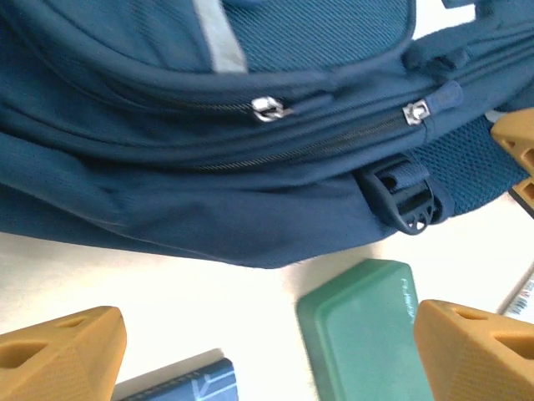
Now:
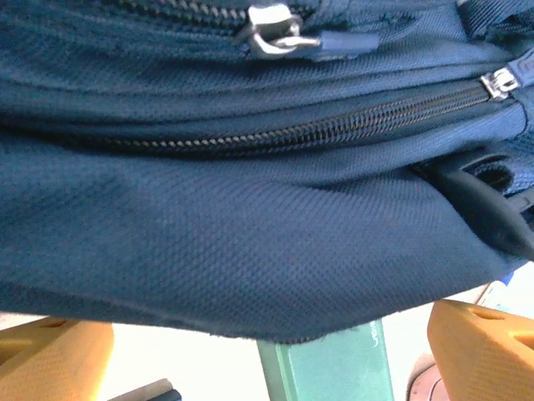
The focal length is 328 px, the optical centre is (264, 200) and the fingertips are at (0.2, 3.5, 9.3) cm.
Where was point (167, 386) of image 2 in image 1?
[219, 354]
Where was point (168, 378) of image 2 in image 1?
[220, 348]
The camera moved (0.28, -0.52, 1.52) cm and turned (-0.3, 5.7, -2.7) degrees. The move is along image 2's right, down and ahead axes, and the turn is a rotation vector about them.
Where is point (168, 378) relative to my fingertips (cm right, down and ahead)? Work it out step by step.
In image 1: (220, 348)
Lens distortion: small
Corrected for the turn = (220, 348) rotated by (0.3, -5.7, 2.7) degrees = (179, 346)
Disparity in y = 346 - 378 = -32 px
Pixels from centre = 346 - 200 = 146 px
Depth = (focal length * move down - pixels from centre * move ahead) / disparity = (328 * (-0.52) - 146 * 1.52) / (-32) = (-170.56 - 221.92) / (-32) = -392.48 / (-32) = 12.3 cm
Right of the camera = (x - centre x) * depth / focal length = (168 - 264) * 12.3 / 328 = -3.6 cm
Down from the camera = (y - centre y) * depth / focal length = (378 - 200) * 12.3 / 328 = 6.7 cm
Offset = (right, down, depth) - fingertips = (-3.6, 6.7, 12.3) - (0.2, 3.5, 9.3) = (-3.8, 3.2, 3.0) cm
Between the fingers? no
